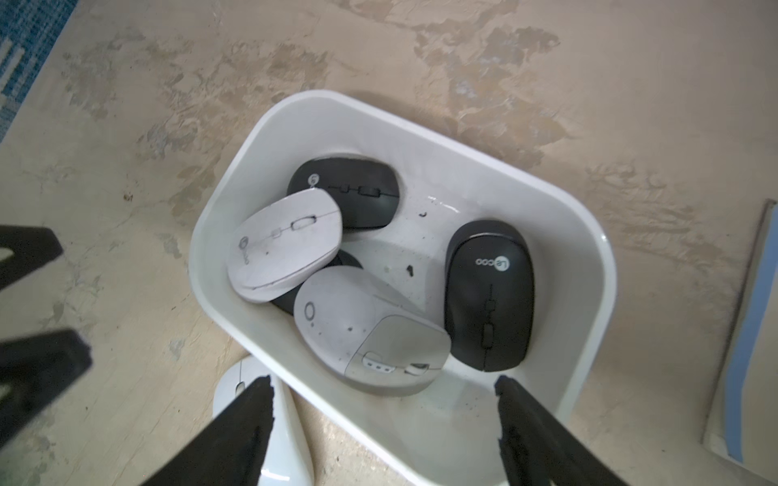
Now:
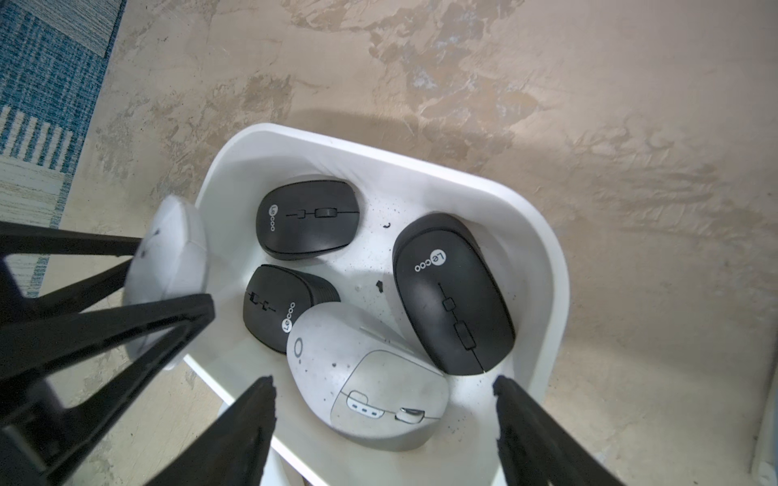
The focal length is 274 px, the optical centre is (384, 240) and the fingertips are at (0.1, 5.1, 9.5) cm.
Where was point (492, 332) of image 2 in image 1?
[512, 341]
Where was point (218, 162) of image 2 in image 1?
[266, 120]
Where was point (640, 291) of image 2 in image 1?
[633, 298]
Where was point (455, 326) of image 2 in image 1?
[484, 325]
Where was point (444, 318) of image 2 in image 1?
[477, 316]
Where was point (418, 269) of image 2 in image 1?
[477, 266]
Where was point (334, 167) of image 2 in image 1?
[385, 150]
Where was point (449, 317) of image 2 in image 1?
[483, 316]
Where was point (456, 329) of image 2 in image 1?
[483, 328]
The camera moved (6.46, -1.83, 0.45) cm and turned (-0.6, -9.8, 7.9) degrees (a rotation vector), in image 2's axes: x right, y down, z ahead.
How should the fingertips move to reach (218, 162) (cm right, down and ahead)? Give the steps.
In image 1: (266, 120)
Lens distortion: small
Corrected for the turn = (266, 120) rotated by (0.6, 9.8, -7.9) degrees = (303, 137)
Disparity in x = 303 - 218 = 85 px
Pixels from centre = 303 - 384 = -81 px
Depth = (focal length * move right - pixels from centre * move ahead) / disparity = (274 * 6.46 - (-81) * 0.45) / 85 = (1770.04 - (-36.45)) / 85 = 1806.49 / 85 = 21.3 cm
Right of the camera ~ -12.9 cm
Down from the camera ~ -5.7 cm
Offset = (right, down, depth) - fingertips = (-12.9, -5.7, 21.3) - (0.1, 5.1, 9.5) = (-13.0, -10.8, 11.8) cm
Between the fingers? no
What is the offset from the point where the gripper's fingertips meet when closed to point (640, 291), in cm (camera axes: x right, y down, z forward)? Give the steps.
In image 1: (633, 298)
Lens distortion: small
Corrected for the turn = (633, 298) rotated by (0.6, 9.8, -7.9) degrees = (742, 261)
Disparity in x = 742 - 640 = 102 px
Pixels from centre = 742 - 384 = 358 px
Depth = (focal length * move right - pixels from centre * move ahead) / disparity = (274 * 6.46 - 358 * 0.45) / 102 = (1770.04 - 161.1) / 102 = 1608.94 / 102 = 15.8 cm
Right of the camera ~ 14.9 cm
Down from the camera ~ 2.8 cm
Offset = (right, down, depth) - fingertips = (14.9, 2.8, 15.8) - (0.1, 5.1, 9.5) = (14.8, -2.3, 6.3) cm
Between the fingers? no
